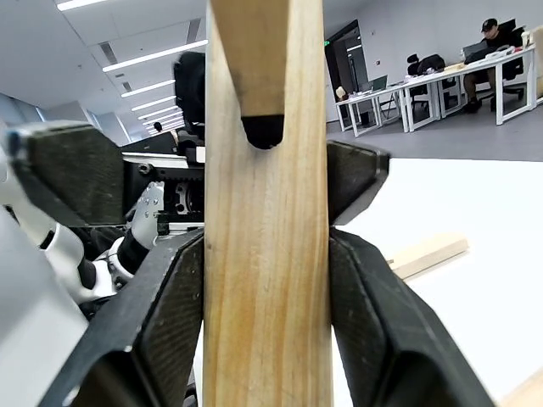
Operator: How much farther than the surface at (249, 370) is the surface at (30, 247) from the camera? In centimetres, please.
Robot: 15.9 centimetres
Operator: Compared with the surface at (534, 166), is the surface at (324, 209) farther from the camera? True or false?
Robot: False
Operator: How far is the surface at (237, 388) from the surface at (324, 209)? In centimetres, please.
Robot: 6.1 centimetres
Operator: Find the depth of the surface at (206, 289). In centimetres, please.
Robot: 8.2 centimetres
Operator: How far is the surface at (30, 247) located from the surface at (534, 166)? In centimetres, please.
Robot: 73.0 centimetres
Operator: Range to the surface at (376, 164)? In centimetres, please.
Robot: 7.6 centimetres
